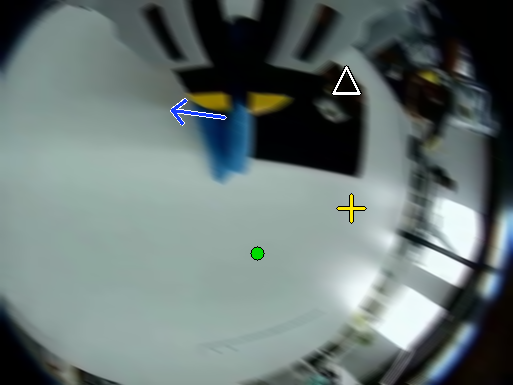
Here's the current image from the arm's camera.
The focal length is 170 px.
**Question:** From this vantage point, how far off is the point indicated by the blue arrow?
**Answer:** 4.8 inches.

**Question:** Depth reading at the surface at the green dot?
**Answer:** 7.4 inches.

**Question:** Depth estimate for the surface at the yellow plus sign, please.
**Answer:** 9.6 inches.

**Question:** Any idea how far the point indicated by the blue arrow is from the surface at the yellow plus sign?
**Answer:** 11.1 inches.

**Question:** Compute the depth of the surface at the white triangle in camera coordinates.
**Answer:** 7.2 inches.

